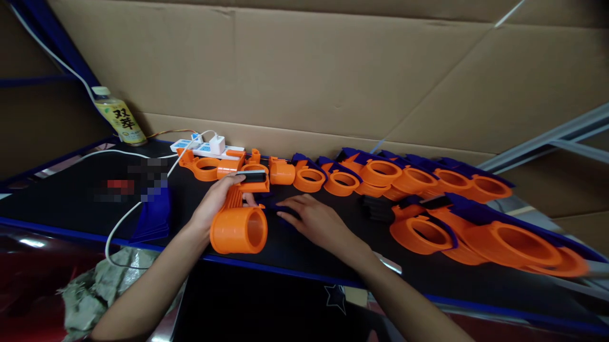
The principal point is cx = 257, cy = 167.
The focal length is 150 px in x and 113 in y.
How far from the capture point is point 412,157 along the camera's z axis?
41.9 centimetres

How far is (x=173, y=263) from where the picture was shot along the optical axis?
8.79 inches

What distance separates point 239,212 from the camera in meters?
0.204

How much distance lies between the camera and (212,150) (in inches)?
17.61

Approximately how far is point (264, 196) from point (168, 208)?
20.8 centimetres

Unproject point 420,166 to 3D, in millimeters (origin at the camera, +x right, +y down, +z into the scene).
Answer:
(422, -3, 395)

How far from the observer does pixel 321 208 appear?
267 millimetres

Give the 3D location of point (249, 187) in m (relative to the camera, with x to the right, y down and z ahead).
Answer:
(-0.015, 0.045, 0.262)

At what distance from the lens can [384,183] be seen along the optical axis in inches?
15.22

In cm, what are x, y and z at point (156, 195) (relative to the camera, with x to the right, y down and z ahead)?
(-23.4, 8.5, 34.9)

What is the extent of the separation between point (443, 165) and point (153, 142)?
34.43 inches

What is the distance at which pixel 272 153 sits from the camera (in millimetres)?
514

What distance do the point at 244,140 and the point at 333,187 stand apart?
1.057 feet

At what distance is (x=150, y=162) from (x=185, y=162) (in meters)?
0.123

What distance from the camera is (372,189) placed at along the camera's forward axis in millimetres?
402

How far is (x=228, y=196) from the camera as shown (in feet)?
0.793

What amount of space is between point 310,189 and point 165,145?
50.1 cm

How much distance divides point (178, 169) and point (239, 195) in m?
0.246
